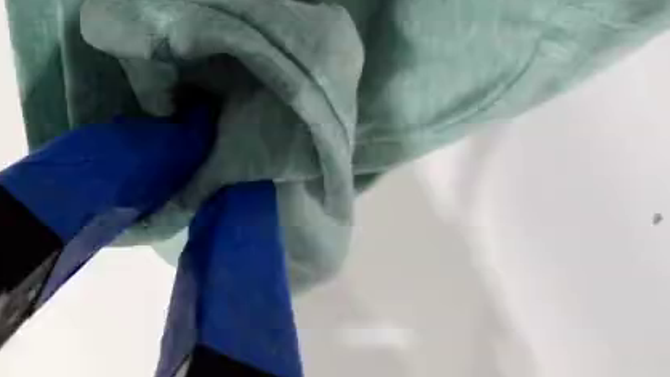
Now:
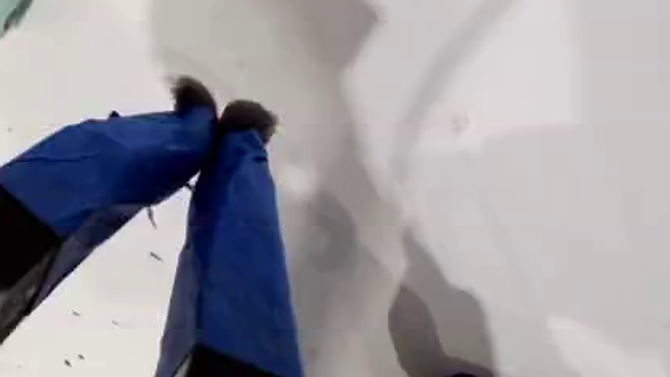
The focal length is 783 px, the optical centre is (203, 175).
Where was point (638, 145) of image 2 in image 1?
out of view
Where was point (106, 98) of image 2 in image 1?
out of view
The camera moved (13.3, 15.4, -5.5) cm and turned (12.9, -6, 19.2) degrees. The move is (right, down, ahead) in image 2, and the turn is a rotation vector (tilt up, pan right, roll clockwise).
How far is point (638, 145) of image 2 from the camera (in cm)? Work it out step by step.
In image 1: out of view, so can't triangulate
Estimated depth ~ 21.3 cm
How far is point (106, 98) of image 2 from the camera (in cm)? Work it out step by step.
In image 1: out of view, so can't triangulate
Estimated depth ~ 28.8 cm
